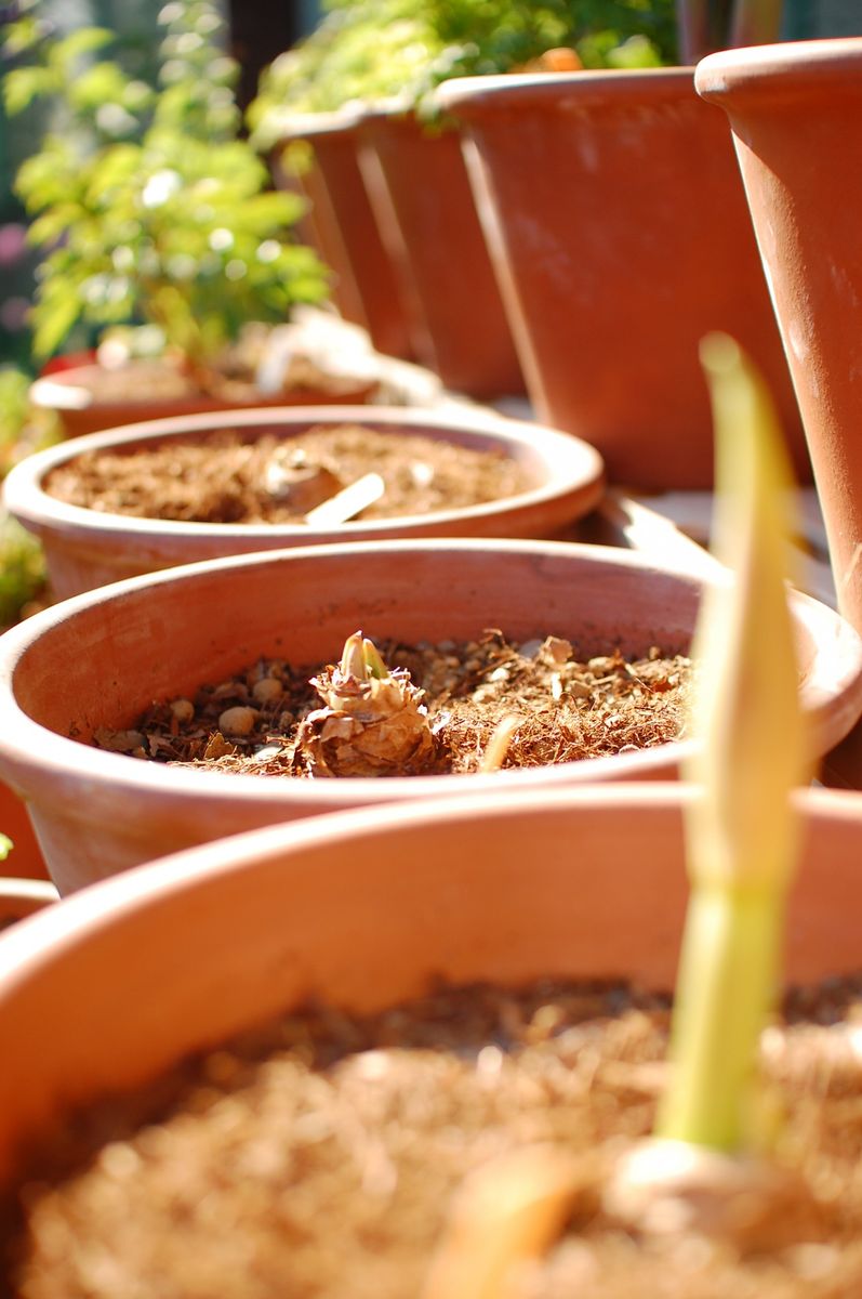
farther item, the yellow-green sprout at (x=737, y=771) vs the dry husk on bulb	The dry husk on bulb.
deeper of the surface at (x=168, y=893) and the surface at (x=305, y=633)	The surface at (x=305, y=633).
more distant: the surface at (x=380, y=1065) or the surface at (x=665, y=142)	The surface at (x=665, y=142).
straight-line distance the dry husk on bulb at (x=367, y=719) to the yellow-green sprout at (x=737, y=771)	247 mm.
the surface at (x=168, y=893) → the surface at (x=380, y=1065) length	66 mm.
the surface at (x=305, y=633) distance from the surface at (x=665, y=142)	271 mm.
